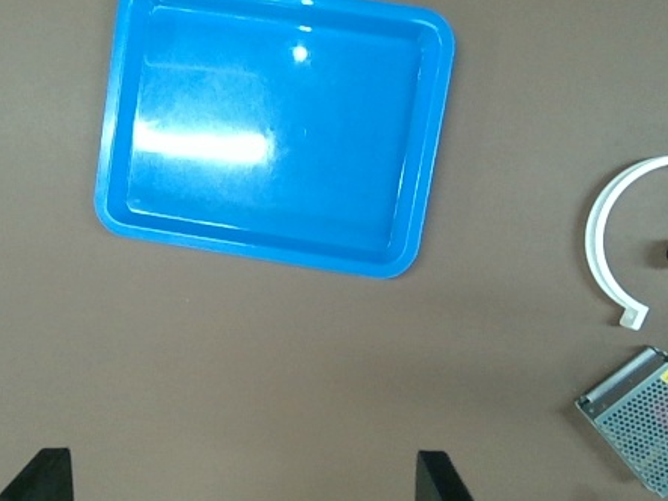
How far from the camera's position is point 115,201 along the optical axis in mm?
591

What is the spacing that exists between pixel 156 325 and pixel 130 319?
2.9cm

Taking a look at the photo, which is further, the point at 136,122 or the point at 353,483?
the point at 353,483

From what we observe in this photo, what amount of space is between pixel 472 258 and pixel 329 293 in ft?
0.504

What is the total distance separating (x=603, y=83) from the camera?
0.614 metres

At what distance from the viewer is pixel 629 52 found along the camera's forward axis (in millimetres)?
612

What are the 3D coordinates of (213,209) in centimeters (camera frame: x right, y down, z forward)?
(-12.8, -4.4, 61.1)

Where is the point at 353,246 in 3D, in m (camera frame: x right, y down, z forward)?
(0.019, -0.004, 0.619)

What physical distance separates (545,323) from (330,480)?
0.937ft

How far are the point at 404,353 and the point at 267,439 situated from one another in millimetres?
177

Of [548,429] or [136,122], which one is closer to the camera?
[136,122]

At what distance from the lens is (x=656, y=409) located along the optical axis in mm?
607

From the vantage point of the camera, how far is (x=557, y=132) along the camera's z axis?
0.616 metres

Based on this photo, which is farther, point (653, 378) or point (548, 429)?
point (548, 429)

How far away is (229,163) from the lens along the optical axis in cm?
60.7

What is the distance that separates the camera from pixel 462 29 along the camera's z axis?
0.604 meters

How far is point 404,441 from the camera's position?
2.100 ft

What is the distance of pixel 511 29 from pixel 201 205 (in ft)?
1.189

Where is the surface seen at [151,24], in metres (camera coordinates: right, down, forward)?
(-0.188, -0.233, 0.590)

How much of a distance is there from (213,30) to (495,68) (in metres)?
0.289

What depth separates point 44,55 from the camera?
590 mm
